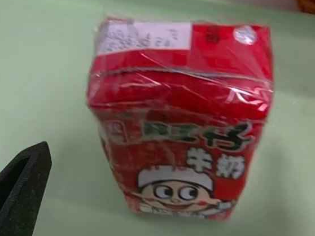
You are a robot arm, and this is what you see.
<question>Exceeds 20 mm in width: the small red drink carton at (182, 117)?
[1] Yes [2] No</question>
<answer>1</answer>
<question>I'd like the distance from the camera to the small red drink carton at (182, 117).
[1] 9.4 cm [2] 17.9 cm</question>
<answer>1</answer>
